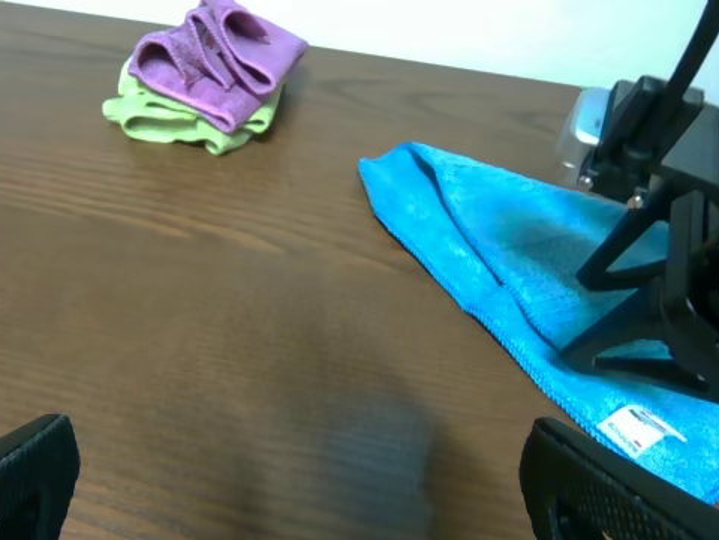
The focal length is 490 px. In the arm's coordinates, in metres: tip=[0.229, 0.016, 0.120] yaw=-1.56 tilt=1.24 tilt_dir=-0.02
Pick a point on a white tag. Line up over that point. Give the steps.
White tag: pixel (640, 428)
Spot straight below the gripper: below the picture
Gap right in the picture: about 0.191 m
Gap up in the picture: about 0.075 m
Picture right, in the arm's axes = (cos(yaw), sin(yaw)) = (cos(-1.56), sin(-1.56)) = (0.011, -1.000)
Picture up, in the arm's axes = (-sin(yaw), cos(yaw)) = (1.000, 0.011)
Move = gap right * picture right + gap up * picture up = 0.191 * (0.011, -1.000) + 0.075 * (1.000, 0.011) = (0.077, -0.190) m
New position = tip + move = (0.229, 0.016) + (0.077, -0.190) = (0.306, -0.174) m
Length of the move = sqrt(0.077^2 + (-0.190)^2) = 0.205 m
Already lined up (within 0.02 m)? 0.205 >= 0.02, so no
